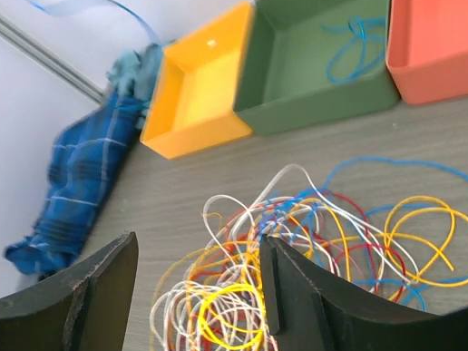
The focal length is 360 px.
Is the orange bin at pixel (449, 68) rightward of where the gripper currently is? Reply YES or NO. YES
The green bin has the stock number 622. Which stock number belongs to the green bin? Stock number 622
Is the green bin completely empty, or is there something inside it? It is not completely empty, as there is something blue and stringy inside it.
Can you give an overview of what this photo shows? A dark two-fingered gripper is above a grey surface with a tangled heap of colourful strands in white, yellow, blue and red. Behind the heap stands a row of open bins, and a dark blue patterned fabric item lies off to the left.
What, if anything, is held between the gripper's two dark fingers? The fingers are apart and do not appear to be gripping anything.
